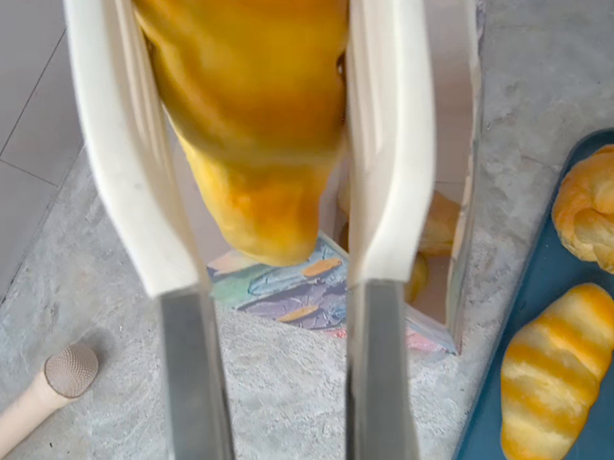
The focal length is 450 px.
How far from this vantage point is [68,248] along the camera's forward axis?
517 mm

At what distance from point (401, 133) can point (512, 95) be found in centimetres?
39.7

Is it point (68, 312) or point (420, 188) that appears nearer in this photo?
point (420, 188)

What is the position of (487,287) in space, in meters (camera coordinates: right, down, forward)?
(0.149, 0.045, 0.378)

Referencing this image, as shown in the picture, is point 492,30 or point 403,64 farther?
point 492,30

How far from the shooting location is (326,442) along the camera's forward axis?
15.16 inches

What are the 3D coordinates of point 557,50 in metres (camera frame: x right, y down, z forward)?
(0.224, -0.151, 0.407)

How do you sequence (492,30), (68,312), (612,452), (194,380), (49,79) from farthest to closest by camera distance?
1. (49,79)
2. (68,312)
3. (492,30)
4. (612,452)
5. (194,380)

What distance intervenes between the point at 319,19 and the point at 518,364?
31.4cm

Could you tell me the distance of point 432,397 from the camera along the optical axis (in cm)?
37.0

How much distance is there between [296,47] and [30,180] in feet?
1.996

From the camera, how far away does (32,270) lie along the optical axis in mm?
525

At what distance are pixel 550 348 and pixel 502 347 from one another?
1.78 inches

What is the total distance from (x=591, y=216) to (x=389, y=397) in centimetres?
31.8

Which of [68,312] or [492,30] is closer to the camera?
[492,30]

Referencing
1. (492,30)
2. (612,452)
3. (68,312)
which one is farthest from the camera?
(68,312)

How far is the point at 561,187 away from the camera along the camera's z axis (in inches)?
13.76

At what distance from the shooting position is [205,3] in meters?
0.077

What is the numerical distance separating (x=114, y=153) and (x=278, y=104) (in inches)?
1.51

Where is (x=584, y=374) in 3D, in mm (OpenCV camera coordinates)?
(187, 91, 312)

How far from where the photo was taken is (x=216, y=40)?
0.264 ft

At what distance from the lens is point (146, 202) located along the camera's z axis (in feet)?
0.201

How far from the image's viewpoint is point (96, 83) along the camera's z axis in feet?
0.197
